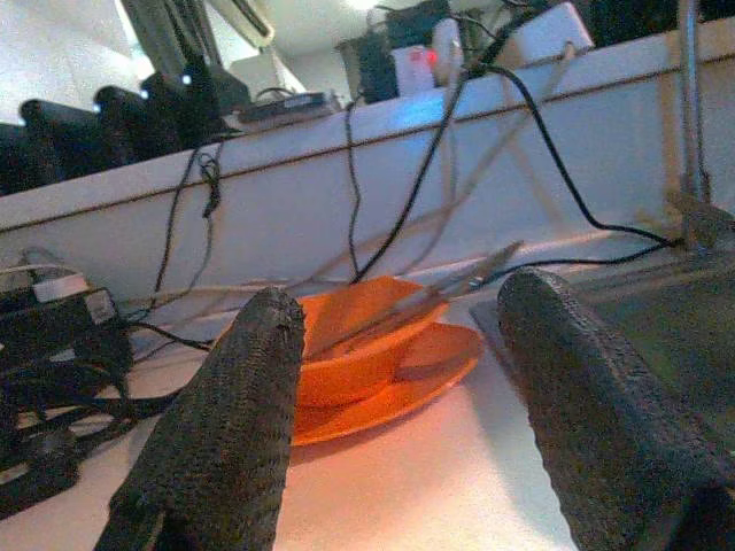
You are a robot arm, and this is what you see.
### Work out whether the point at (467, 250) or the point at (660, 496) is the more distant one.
the point at (467, 250)

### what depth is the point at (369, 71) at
54.8 centimeters

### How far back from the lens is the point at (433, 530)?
21.7 centimeters

